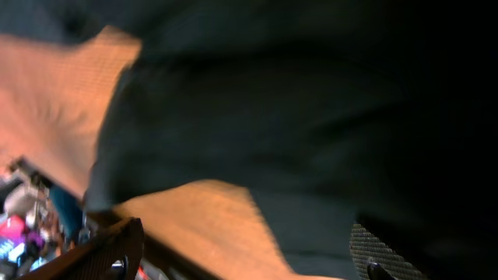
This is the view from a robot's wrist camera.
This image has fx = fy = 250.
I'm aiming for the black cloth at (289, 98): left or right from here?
right

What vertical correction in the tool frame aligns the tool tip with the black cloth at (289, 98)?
4.8 cm up

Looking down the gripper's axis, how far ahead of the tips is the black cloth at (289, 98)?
1.4 cm

